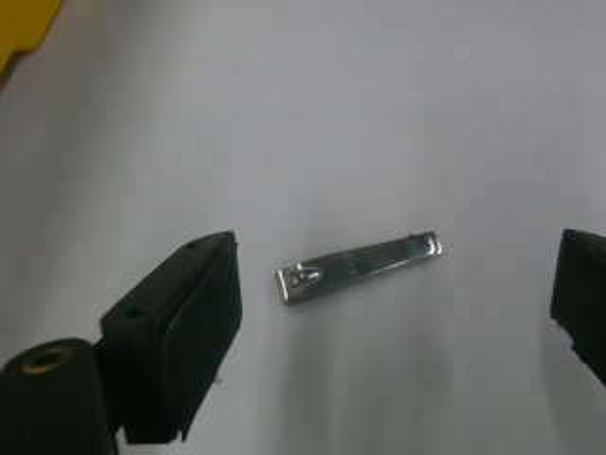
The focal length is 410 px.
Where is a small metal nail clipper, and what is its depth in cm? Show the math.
Pixel: (358, 266)
Edge pixels: (278, 288), (439, 244)
Span in pixels = √((439 − 278)² + (288 − 244)²) = 167 px
Actual span ≈ 5.9 cm
Depth = focal length × actual span / span in pixels = 410 × 5.9 / 167 = 14.5 cm
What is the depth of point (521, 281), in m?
0.15
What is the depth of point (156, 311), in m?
0.06
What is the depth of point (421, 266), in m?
0.15
